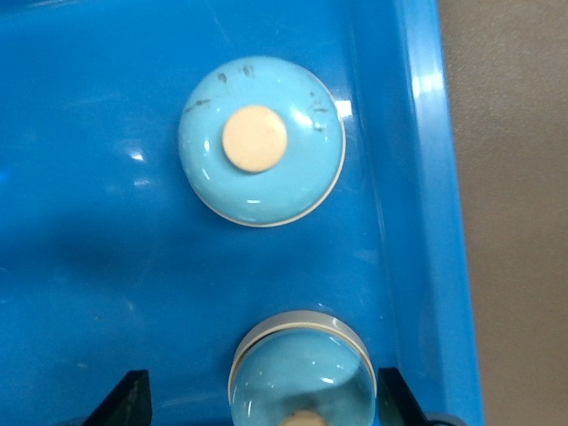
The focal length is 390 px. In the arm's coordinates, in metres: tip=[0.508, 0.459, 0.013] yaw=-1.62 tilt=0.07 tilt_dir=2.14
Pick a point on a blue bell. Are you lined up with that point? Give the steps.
Blue bell: at (303, 391)
Going straight down, the gripper lands at: (263, 375)
Offset right in the picture ≈ 0.017 m
Offset up in the picture ≈ 0.006 m (as if seen from straight overhead; perspective puts the point's pixel below the landing spot)
Picture right, in the arm's axes = (cos(yaw), sin(yaw)) = (cos(-1.62), sin(-1.62)) = (-0.049, -0.999)
Picture up, in the arm's axes = (-sin(yaw), cos(yaw)) = (0.999, -0.049)
Move = offset right × picture right + offset up × picture up = 0.017 × (-0.049, -0.999) + 0.006 × (0.999, -0.049) = (0.005, -0.017) m
New position = tip + move = (0.508, 0.459) + (0.005, -0.017) = (0.513, 0.442) m
Distance to move = √(0.005² + (-0.017)²) = 0.018 m
Lined up (within 0.02 m)? 0.018 < 0.02, so yes
